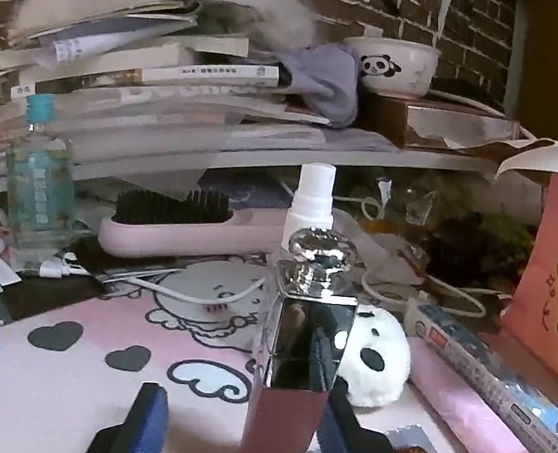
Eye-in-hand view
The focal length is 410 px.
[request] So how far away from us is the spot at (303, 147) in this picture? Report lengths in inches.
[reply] 13.2 in or so.
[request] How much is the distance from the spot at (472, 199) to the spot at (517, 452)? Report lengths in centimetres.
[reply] Approximately 39.7 cm.
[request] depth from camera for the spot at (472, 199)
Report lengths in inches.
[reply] Estimated at 18.9 in.
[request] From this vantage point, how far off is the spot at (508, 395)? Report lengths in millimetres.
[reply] Maybe 159 mm.
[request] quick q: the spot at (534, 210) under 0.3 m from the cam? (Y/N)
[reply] N.
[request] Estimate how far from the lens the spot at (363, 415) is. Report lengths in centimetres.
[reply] Looks like 16.5 cm.
